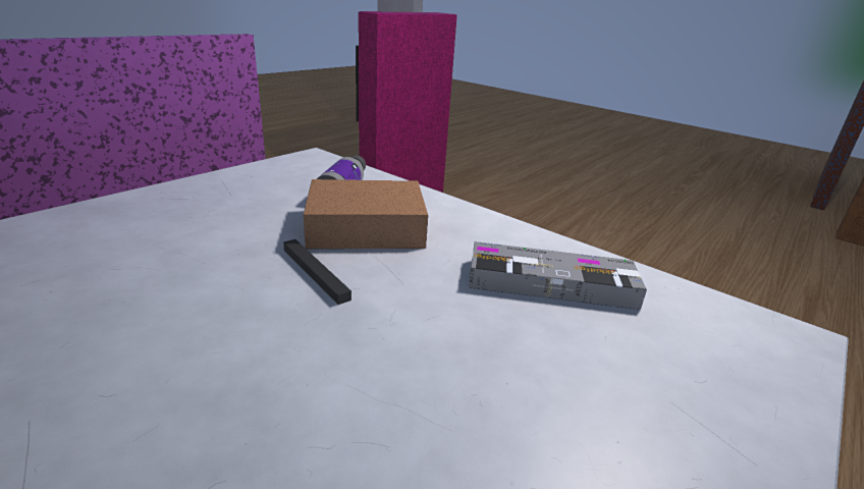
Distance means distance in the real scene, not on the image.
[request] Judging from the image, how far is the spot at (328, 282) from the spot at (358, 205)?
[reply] ~5 in
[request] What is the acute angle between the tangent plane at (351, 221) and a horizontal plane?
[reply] ~90 degrees
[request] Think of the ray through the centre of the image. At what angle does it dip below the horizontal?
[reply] ~27 degrees
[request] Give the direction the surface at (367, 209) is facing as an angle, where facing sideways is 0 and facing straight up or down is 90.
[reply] ~89 degrees
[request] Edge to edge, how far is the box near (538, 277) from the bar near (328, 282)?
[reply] ~5 in
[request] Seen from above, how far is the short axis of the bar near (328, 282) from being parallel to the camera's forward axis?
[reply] ~52 degrees
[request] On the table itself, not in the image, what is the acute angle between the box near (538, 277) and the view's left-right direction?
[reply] ~8 degrees
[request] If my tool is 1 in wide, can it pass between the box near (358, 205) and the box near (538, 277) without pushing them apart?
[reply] Yes
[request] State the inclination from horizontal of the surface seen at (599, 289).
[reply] ~89 degrees
